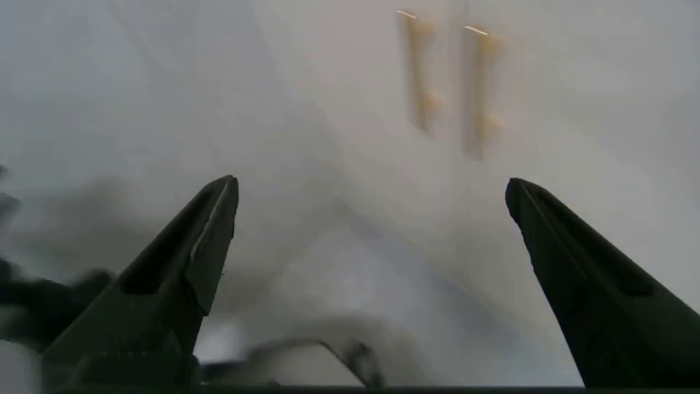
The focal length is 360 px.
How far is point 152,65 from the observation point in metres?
0.61

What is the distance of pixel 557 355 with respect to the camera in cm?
71.0

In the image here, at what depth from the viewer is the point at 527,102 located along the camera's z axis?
410 mm

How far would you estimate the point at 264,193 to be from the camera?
88.9 centimetres

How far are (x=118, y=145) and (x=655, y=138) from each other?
0.76 m

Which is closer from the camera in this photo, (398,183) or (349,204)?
(398,183)

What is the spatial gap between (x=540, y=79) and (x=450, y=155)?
22.1cm

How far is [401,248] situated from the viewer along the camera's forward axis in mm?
958

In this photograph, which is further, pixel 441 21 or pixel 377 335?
pixel 377 335

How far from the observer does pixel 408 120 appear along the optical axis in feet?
2.02

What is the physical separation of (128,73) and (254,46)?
0.750 ft

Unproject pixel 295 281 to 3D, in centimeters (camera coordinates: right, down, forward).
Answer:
(-14.0, 23.0, 97.8)

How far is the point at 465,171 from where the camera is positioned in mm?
588

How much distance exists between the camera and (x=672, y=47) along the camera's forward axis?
0.910 feet

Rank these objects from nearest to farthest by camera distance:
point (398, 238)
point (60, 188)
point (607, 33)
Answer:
1. point (607, 33)
2. point (60, 188)
3. point (398, 238)

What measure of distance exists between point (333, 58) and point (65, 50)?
0.42 m

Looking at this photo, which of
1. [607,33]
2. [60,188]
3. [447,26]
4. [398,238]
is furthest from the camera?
[398,238]

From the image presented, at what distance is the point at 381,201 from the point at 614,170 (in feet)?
1.96

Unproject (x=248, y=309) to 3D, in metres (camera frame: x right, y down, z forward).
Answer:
(-0.264, 0.301, 0.967)

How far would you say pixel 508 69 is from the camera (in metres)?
0.40

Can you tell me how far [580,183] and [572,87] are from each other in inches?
4.90

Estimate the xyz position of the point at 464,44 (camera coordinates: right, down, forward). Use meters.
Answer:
(0.138, -0.180, 0.423)
